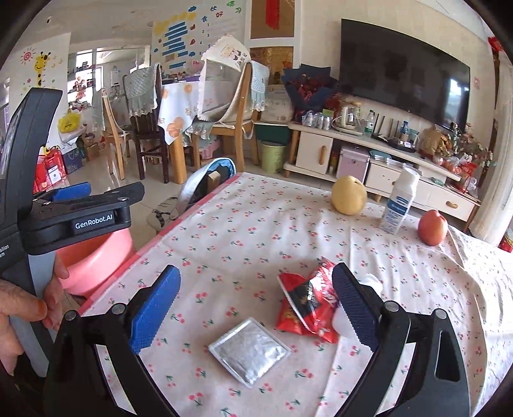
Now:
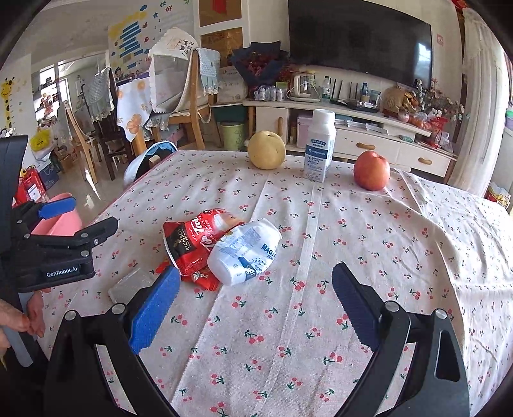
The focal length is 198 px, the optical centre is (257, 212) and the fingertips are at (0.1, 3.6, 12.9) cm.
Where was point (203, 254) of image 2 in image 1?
[328, 310]
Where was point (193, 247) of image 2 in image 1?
[318, 303]
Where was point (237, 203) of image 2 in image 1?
[333, 251]
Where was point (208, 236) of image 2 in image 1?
[327, 290]
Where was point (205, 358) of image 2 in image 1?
[332, 403]
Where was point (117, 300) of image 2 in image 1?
[229, 361]
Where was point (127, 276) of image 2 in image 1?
[233, 330]
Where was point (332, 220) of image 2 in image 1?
[408, 274]
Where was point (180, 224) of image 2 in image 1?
[305, 278]
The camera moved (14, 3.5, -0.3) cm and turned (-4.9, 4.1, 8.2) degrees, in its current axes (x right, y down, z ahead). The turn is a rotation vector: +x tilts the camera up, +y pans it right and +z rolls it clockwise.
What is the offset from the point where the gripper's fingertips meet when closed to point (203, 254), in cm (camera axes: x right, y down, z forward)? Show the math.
Match in image 1: (328, 310)
Lens distortion: too large to triangulate
Depth ≈ 21.0 cm
Right of the camera ≈ -6.0 cm
Down from the camera ≈ 4.7 cm
From the fingertips = (right, down, depth) - fingertips = (-6.0, 4.7, 21.0) - (0.1, 3.6, 12.9) = (-6.1, 1.1, 8.1) cm
Between the fingers? no
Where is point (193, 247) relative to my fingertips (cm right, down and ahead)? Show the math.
Match in image 1: (318, 303)
Lens distortion: too large to triangulate
Depth ≈ 21.3 cm
Right of the camera ≈ -7.3 cm
Down from the camera ≈ 4.0 cm
From the fingertips = (right, down, depth) - fingertips = (-7.3, 4.0, 21.3) - (0.1, 3.6, 12.9) = (-7.4, 0.4, 8.4) cm
Between the fingers? no
